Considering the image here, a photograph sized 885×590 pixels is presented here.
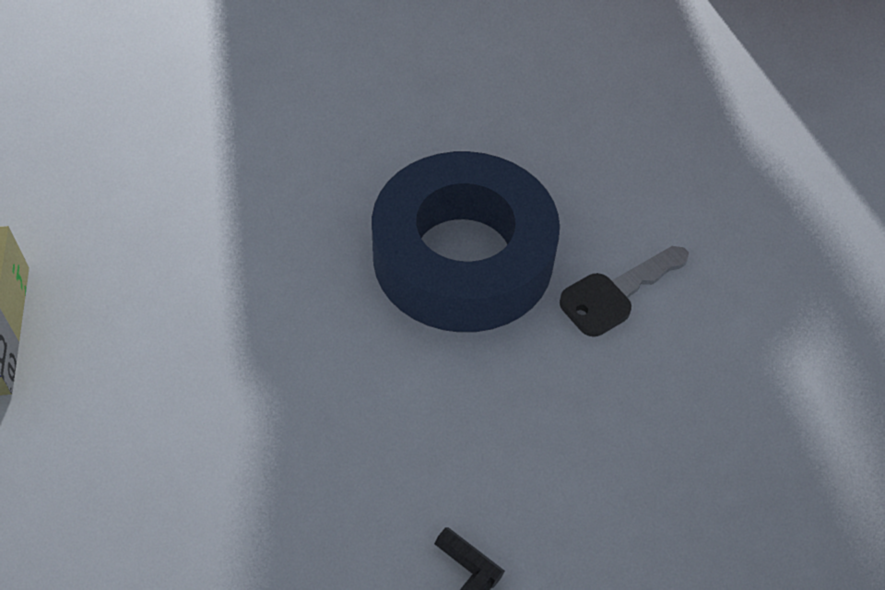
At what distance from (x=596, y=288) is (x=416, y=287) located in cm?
6.2

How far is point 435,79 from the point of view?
0.400 m

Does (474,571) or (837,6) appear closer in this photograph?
(474,571)

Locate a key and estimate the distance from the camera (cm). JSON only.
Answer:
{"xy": [615, 293], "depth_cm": 34.2}

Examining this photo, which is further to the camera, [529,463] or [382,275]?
[382,275]

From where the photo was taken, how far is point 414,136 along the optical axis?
0.383 metres

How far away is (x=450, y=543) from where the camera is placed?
28.9 cm

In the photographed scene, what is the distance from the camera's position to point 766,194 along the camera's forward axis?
0.372 meters

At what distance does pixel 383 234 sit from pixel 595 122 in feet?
0.343

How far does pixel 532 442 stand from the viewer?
314 mm

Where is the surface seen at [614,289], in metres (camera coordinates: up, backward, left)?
(0.002, -0.343, -0.056)

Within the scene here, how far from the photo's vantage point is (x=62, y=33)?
16.10 inches

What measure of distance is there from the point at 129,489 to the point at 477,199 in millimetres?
143

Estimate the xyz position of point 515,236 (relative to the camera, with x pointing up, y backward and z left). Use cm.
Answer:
(1.9, -33.4, -2.3)

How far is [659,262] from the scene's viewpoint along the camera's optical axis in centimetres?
35.0

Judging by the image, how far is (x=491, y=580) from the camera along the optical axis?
0.284 m

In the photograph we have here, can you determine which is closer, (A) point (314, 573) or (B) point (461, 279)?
(A) point (314, 573)
